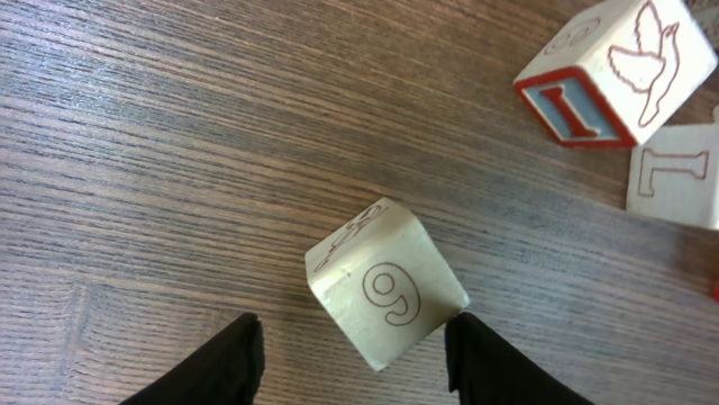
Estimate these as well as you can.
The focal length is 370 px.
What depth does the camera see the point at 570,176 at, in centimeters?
Its depth is about 12.6 cm.

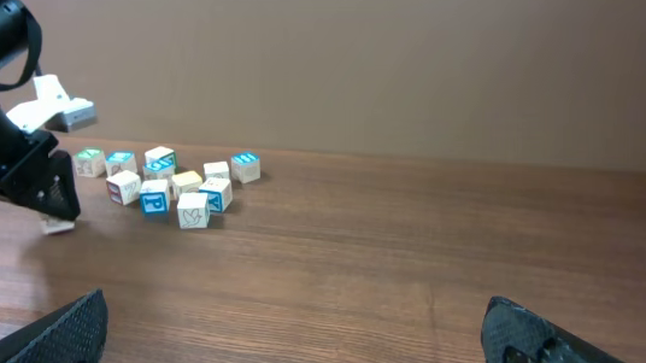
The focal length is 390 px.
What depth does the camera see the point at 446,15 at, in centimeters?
Its depth is about 52.4 cm.

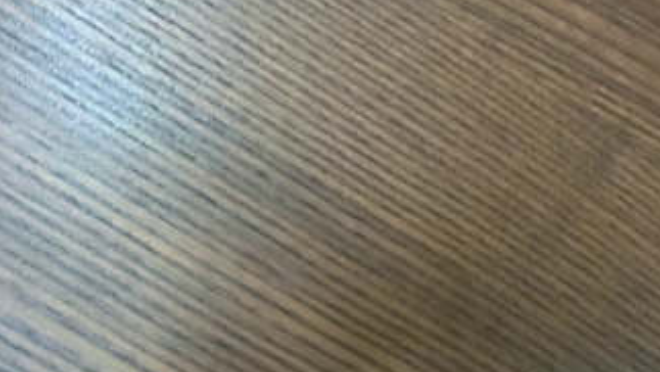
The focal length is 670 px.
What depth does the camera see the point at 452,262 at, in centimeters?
Its depth is about 13.3 cm.

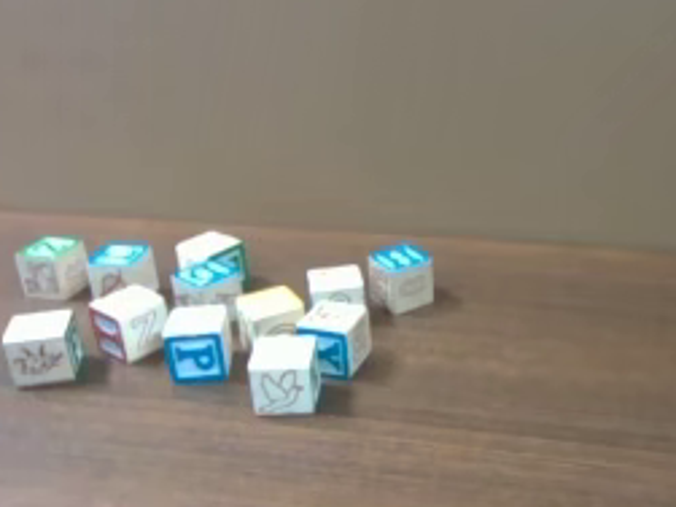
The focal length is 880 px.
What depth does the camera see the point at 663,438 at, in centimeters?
Its depth is about 39.7 cm.

